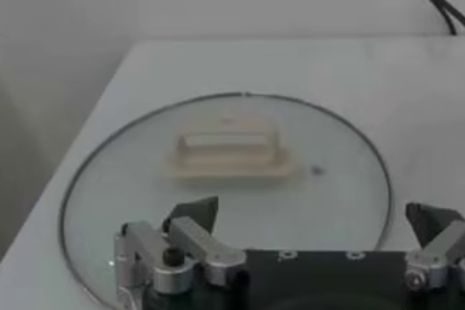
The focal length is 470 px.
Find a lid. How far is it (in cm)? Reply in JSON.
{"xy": [262, 152], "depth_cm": 37.9}
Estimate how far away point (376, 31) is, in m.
0.648
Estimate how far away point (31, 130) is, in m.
0.712
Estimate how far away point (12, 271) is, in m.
0.342
